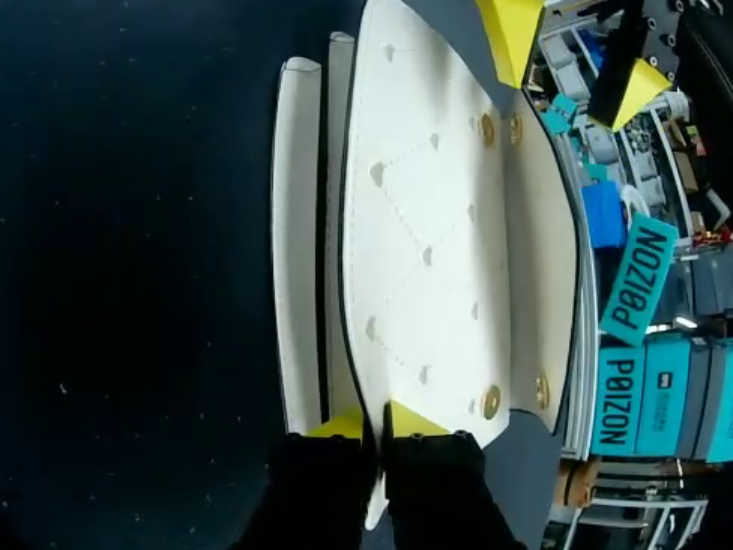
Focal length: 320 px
As far as I can tell, the spot at (275, 325) is 12 centimeters from the camera.
Seen from the camera, of the spot at (209, 155) and the spot at (613, 439) the further one is the spot at (613, 439).
The spot at (597, 367) has a depth from the camera of 70 centimeters.
A straight line from the spot at (200, 108) to the spot at (209, 155) would be 2 centimeters long.
distance from the spot at (597, 367) to the spot at (275, 325) is roughly 93 centimeters
Along the camera's viewing axis, the spot at (208, 66) is 10 centimeters out.
